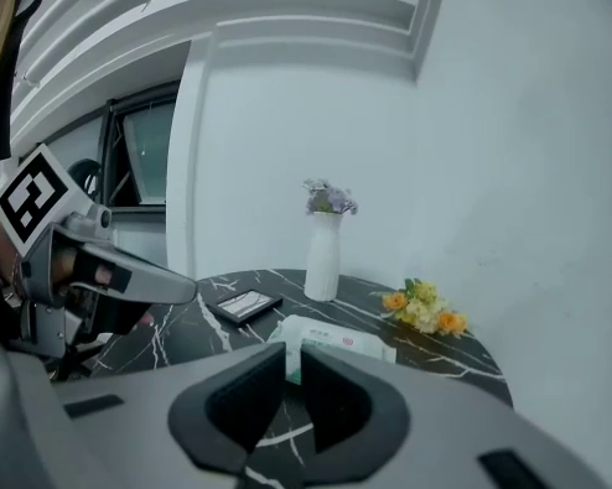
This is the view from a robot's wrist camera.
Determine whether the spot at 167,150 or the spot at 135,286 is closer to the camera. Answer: spot at 135,286
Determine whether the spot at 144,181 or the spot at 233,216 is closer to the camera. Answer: spot at 233,216
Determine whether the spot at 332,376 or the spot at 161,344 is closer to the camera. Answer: spot at 332,376
